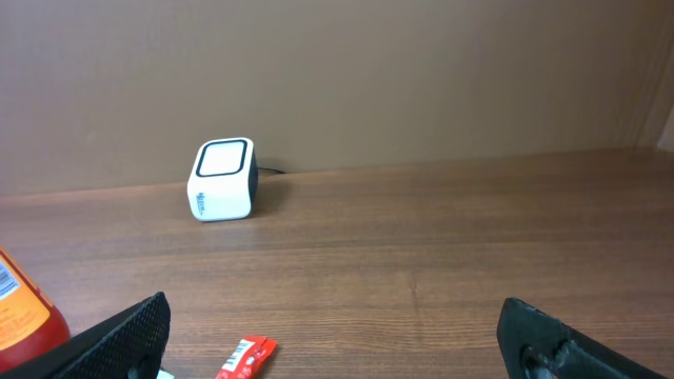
In the gripper's own coordinates, how far up or down is the bottle from its approach axis (cm)?

14.2 down

What is the projected distance from the fingertips to the bottle along the approach direction (cm)?

12.7

Estimate how far the bottle sits to the left or right of the gripper tips. Give it in cm.

24.1 to the left

